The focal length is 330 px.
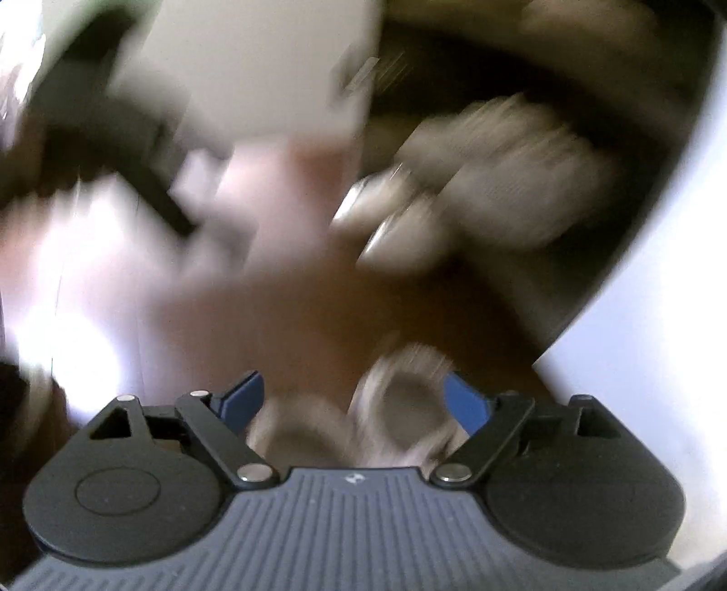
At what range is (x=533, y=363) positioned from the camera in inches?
14.01

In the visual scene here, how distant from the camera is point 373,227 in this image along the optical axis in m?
0.471

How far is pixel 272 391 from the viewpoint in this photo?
1.040ft

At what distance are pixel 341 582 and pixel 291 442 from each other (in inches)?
11.11

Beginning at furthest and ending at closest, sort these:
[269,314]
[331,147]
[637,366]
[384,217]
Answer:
[331,147], [384,217], [269,314], [637,366]

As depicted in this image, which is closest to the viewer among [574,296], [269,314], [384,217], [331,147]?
[574,296]

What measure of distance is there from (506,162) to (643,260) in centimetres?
18.3

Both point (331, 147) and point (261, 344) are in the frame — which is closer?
point (261, 344)

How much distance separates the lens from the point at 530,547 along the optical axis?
3.4 centimetres

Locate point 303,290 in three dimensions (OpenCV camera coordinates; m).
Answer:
(-0.065, -0.004, 0.395)

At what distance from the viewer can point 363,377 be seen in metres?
0.337

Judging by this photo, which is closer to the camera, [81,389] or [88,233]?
[81,389]

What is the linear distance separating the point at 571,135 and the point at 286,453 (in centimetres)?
44.7

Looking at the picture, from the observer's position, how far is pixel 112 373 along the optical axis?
30.1 cm

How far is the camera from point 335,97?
0.412 meters

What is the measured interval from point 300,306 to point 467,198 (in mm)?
216

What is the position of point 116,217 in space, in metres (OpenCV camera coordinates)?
(-0.410, -0.130, 0.455)

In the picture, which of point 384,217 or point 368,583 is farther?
point 384,217

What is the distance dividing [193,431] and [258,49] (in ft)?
1.374

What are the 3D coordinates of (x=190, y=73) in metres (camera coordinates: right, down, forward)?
(-0.199, -0.261, 0.301)

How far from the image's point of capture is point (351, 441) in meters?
0.294

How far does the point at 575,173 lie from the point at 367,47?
0.309 m

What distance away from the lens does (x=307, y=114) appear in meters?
0.417
